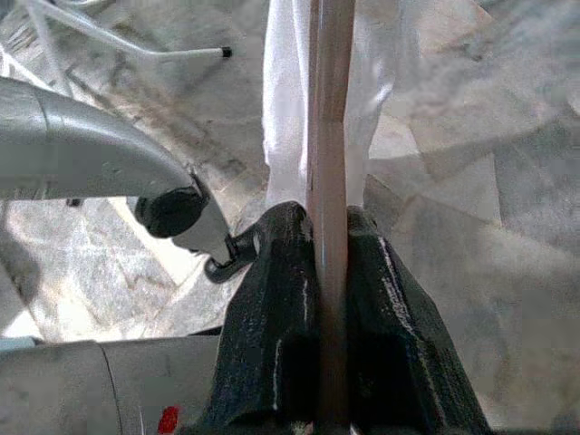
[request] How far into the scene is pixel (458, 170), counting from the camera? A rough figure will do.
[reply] 31 inches.
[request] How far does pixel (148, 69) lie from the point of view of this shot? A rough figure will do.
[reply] 43 inches.
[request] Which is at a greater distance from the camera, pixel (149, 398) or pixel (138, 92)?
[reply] Pixel (138, 92).
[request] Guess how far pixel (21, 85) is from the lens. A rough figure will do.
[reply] 11 inches.
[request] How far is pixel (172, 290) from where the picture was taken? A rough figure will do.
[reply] 32 inches.
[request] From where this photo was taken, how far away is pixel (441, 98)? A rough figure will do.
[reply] 34 inches.
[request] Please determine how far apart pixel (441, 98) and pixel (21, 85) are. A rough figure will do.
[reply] 32 inches.
